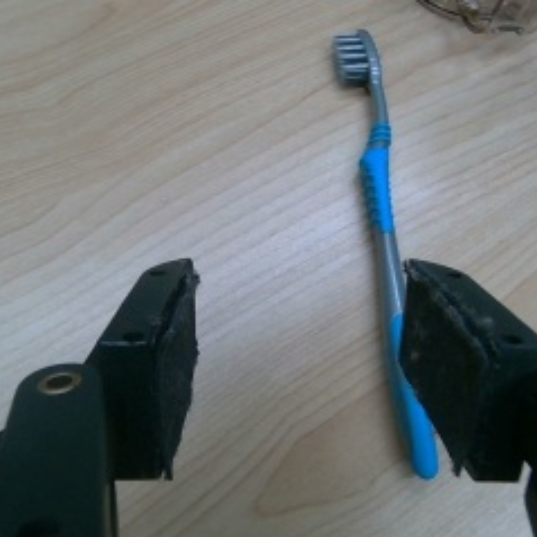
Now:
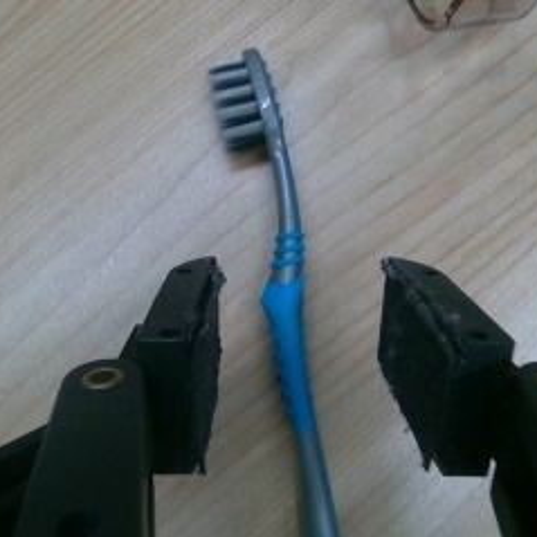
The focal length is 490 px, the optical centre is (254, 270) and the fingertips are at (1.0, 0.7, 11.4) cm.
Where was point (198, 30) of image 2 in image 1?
[324, 23]
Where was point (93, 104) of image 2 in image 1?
[250, 51]
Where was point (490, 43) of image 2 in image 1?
[514, 55]
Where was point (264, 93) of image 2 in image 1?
[371, 49]
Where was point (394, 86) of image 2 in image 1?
[449, 68]
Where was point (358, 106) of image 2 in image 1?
[426, 75]
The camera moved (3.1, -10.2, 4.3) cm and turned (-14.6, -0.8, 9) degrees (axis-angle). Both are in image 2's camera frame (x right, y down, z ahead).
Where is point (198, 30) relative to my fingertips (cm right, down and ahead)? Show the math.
Same point in image 1: (324, 23)
Lens distortion: small
With the camera's turn undone = (324, 23) rotated by (14.6, 0.8, -9) degrees = (287, -172)
Parallax in y = -172 - 30 = -202 px
Pixels from centre = -172 - 270 = -442 px
Depth = (focal length × move down - pixels from centre × move ahead) / parallax = (490 × (-10.2) - (-442) × 4.3) / (-202) = (-4998 - (-1900.6)) / (-202) = -3097.4 / (-202) = 15.3 cm
Right of the camera = (x - centre x) × depth / focal length = (198 - 254) × 15.3 / 490 = -1.7 cm
Down from the camera = (y - centre y) × depth / focal length = (30 - 270) × 15.3 / 490 = -7.5 cm
Offset = (right, down, depth) - fingertips = (-1.7, -7.5, 15.3) - (1.0, 0.7, 11.4) = (-2.7, -8.2, 3.9) cm
Between the fingers? no
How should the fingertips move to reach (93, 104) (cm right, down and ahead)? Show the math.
Same point in image 1: (250, 51)
Lens distortion: small
With the camera's turn undone = (250, 51) rotated by (14.6, 0.8, -9) degrees = (206, -118)
Parallax in y = -118 - 104 = -222 px
Pixels from centre = -118 - 270 = -388 px
Depth = (focal length × move down - pixels from centre × move ahead) / parallax = (490 × (-10.2) - (-388) × 4.3) / (-222) = (-4998 - (-1668.4)) / (-222) = -3329.6 / (-222) = 15.0 cm
Right of the camera = (x - centre x) × depth / focal length = (93 - 254) × 15.0 / 490 = -4.9 cm
Down from the camera = (y - centre y) × depth / focal length = (104 - 270) × 15.0 / 490 = -5.1 cm
Offset = (right, down, depth) - fingertips = (-4.9, -5.1, 15.0) - (1.0, 0.7, 11.4) = (-5.9, -5.8, 3.6) cm
Between the fingers? no
